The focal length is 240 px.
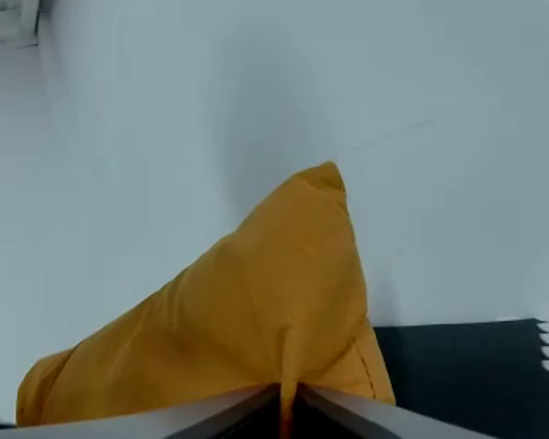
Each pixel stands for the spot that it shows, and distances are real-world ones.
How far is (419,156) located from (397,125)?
0.164 feet

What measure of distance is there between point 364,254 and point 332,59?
0.980ft

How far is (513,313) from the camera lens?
0.755 ft

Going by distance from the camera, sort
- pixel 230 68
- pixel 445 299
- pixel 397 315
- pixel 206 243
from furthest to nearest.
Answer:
pixel 206 243 > pixel 230 68 > pixel 397 315 > pixel 445 299

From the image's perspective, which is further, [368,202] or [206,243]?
[206,243]

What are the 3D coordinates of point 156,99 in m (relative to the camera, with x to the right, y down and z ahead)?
(-0.301, -0.317, 0.583)

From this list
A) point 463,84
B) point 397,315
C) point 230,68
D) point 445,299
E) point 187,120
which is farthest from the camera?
point 187,120

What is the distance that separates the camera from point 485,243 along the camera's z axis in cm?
25.1

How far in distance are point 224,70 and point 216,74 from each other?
0.074 ft

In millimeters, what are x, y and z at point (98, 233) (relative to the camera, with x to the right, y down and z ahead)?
(-920, 34, 1113)

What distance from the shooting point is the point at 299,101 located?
366mm

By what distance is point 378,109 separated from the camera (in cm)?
30.1

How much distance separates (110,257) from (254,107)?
3.746ft

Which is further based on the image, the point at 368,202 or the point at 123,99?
the point at 123,99

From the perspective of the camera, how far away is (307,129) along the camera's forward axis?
37.2 centimetres

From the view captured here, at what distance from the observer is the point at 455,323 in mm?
292

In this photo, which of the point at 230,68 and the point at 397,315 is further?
the point at 230,68

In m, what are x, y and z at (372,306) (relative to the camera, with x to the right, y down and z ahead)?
(0.177, 0.151, 0.386)

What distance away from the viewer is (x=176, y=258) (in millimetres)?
793

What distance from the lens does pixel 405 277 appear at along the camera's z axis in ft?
1.102

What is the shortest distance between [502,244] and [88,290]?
1465 mm

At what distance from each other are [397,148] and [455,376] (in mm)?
344

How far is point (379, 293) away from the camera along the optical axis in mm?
370
